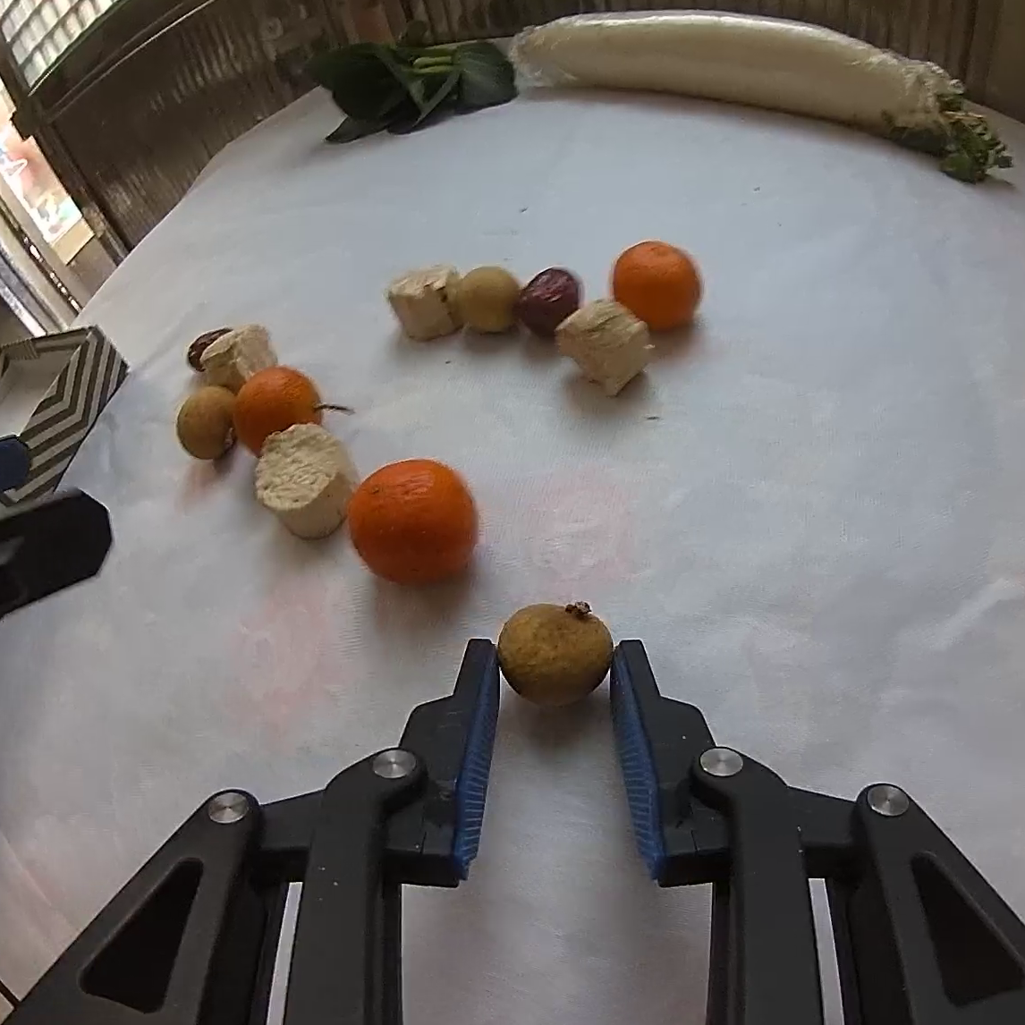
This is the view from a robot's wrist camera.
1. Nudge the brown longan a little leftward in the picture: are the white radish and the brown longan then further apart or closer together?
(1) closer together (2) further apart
2
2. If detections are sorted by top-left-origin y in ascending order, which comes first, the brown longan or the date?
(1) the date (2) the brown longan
1
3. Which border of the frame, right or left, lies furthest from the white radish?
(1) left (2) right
1
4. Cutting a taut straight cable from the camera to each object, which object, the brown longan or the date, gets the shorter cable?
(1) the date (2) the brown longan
2
